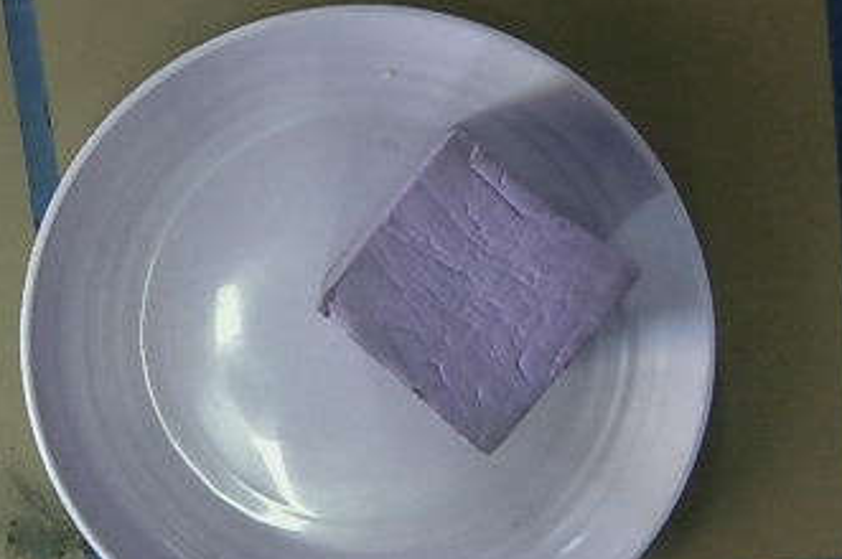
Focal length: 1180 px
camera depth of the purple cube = 29.3 centimeters
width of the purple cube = 5.8 centimeters
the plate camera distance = 36.9 centimeters
